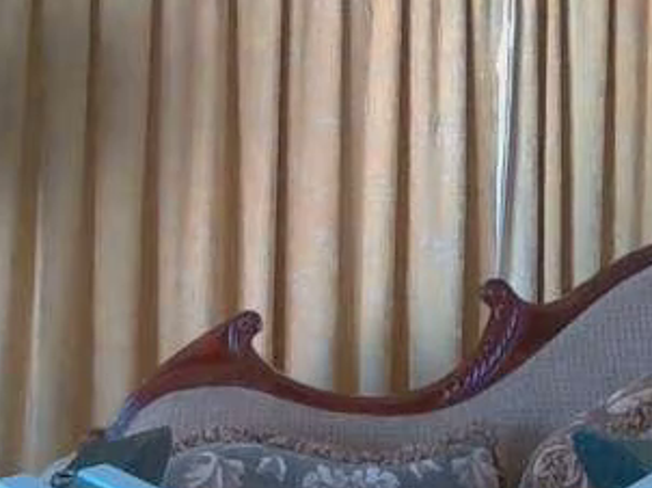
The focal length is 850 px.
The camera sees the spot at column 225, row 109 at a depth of 239.9 cm.
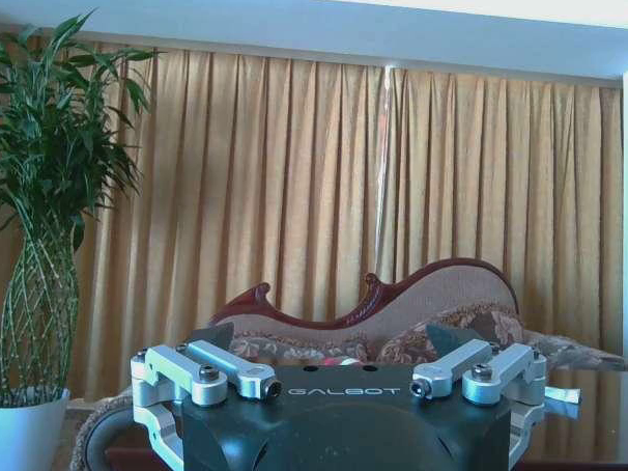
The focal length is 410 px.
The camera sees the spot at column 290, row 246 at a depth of 264.6 cm.
